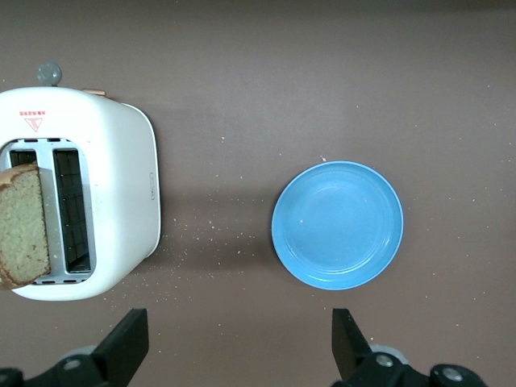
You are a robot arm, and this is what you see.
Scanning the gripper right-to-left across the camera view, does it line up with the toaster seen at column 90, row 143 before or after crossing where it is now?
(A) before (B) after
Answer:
B
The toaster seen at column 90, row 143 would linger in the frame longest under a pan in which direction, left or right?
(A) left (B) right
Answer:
A
